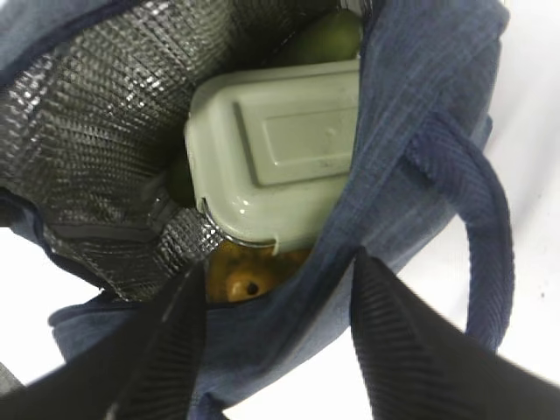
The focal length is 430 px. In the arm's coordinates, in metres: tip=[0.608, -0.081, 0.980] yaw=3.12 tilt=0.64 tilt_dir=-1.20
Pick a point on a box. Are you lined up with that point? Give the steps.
Box: at (280, 153)
Where the gripper would land if lowered straight down: (346, 271)
Error right in the image ≈ -0.020 m
Error up in the image ≈ 0.061 m
Image right, in the arm's axes = (cos(yaw), sin(yaw)) = (cos(3.12), sin(3.12)) = (-1.000, 0.022)
Image up, in the arm's axes = (-sin(yaw), cos(yaw)) = (-0.022, -1.000)
Move = error right * image right + error up * image up = -0.020 * (-1.000, 0.022) + 0.061 * (-0.022, -1.000) = (0.019, -0.061) m
New position = tip + move = (0.608, -0.081) + (0.019, -0.061) = (0.627, -0.142) m
Distance to move = sqrt(0.019^2 + (-0.061)^2) = 0.064 m
Lined up (within 0.02 m)? 0.064 >= 0.02, so no
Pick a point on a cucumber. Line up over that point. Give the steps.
Cucumber: at (324, 39)
Where the gripper would land if lowered straight down: (346, 271)
Error right in the image ≈ -0.003 m
Error up in the image ≈ 0.143 m
Image right, in the arm's axes = (cos(yaw), sin(yaw)) = (cos(3.12), sin(3.12)) = (-1.000, 0.022)
Image up, in the arm's axes = (-sin(yaw), cos(yaw)) = (-0.022, -1.000)
Move = error right * image right + error up * image up = -0.003 * (-1.000, 0.022) + 0.143 * (-0.022, -1.000) = (0.000, -0.143) m
New position = tip + move = (0.608, -0.081) + (0.000, -0.143) = (0.608, -0.224) m
Distance to move = sqrt(0.000^2 + (-0.143)^2) = 0.143 m
Lined up to begin with (within 0.02 m)? 0.143 >= 0.02, so no
